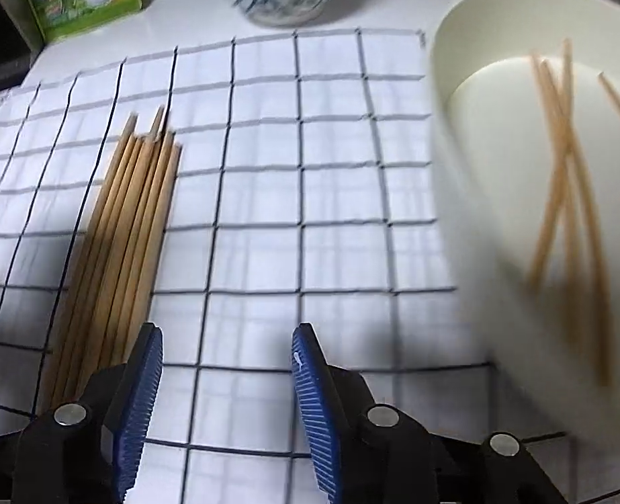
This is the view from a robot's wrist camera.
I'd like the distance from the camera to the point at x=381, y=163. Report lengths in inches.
9.4 in

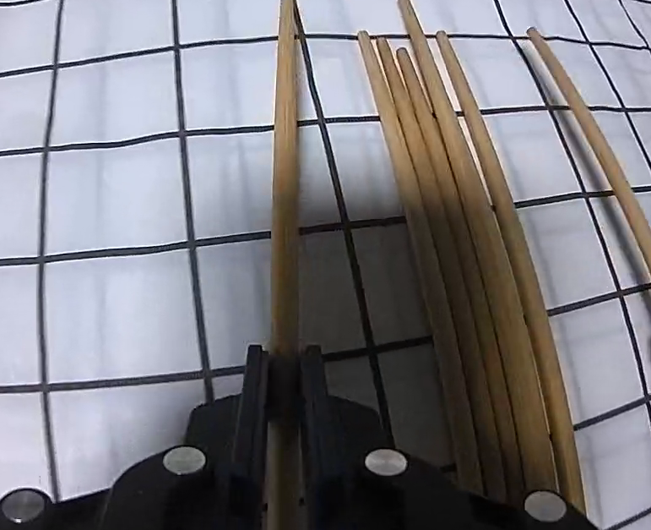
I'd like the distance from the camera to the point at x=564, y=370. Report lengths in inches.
6.1 in

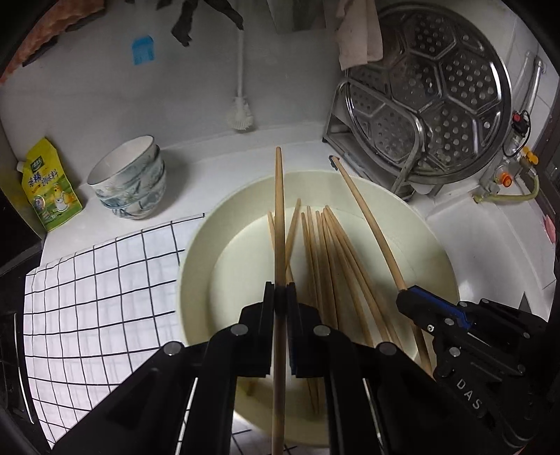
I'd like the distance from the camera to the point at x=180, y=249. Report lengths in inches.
10.4 in

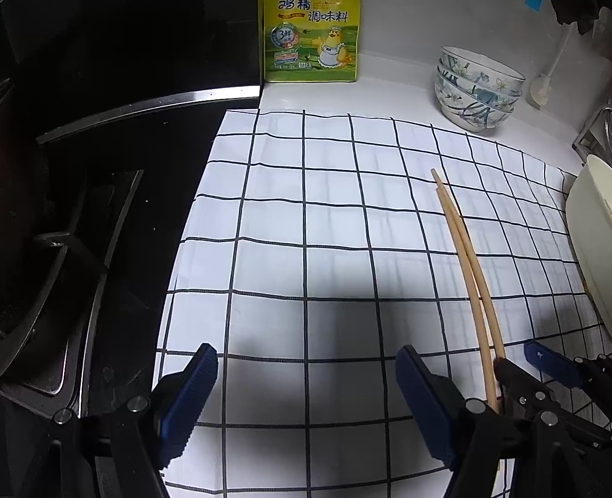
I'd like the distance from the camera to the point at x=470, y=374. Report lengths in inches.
6.1 in

